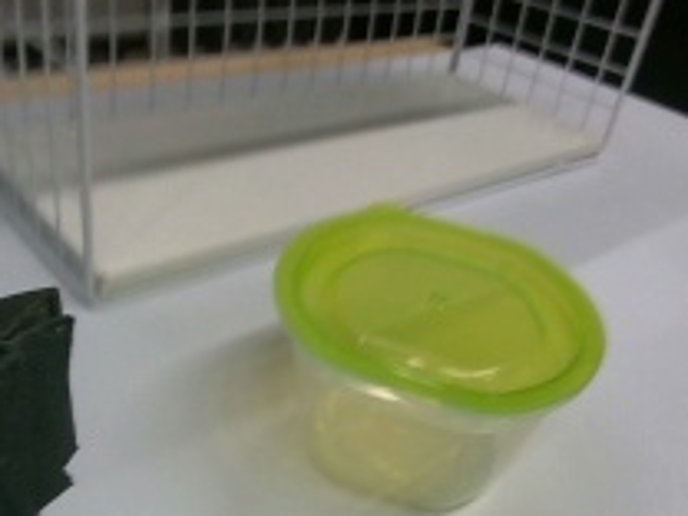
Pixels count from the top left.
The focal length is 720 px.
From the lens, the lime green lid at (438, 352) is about 202 millimetres away.
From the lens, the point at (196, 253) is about 316 millimetres away.
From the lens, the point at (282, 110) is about 474 millimetres away.
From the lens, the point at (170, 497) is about 217 millimetres away.
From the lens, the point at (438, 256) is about 247 millimetres away.
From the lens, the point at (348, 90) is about 532 millimetres away.
